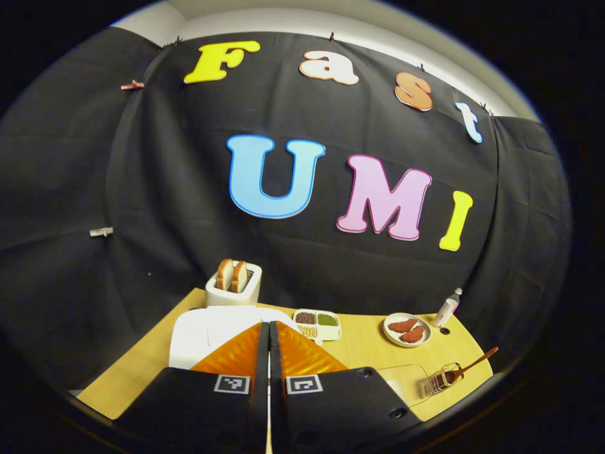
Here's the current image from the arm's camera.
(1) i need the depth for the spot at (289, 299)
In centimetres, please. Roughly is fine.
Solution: 73cm.
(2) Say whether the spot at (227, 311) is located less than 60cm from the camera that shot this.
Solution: Yes.
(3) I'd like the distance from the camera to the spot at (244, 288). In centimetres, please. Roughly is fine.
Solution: 53cm.
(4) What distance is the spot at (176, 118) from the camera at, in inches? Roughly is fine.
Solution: 22in.
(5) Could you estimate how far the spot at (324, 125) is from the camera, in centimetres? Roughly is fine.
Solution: 61cm.
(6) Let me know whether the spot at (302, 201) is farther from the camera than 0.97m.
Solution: No.
